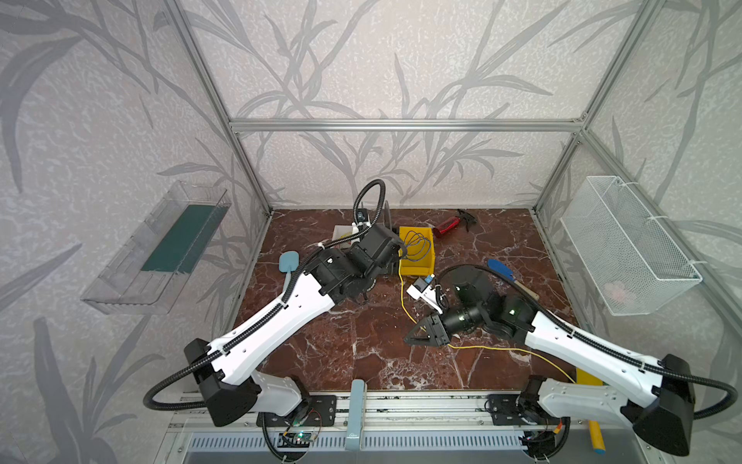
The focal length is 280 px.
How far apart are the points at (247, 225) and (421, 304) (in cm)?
74.7
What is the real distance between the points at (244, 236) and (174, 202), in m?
0.368
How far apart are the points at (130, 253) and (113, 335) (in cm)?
17.0
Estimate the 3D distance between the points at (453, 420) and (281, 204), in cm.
103.5
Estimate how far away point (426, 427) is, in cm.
73.6
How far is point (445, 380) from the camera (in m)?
0.807
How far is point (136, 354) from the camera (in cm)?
64.2
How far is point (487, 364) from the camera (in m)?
0.832
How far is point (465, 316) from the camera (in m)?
0.590
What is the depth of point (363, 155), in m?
1.086
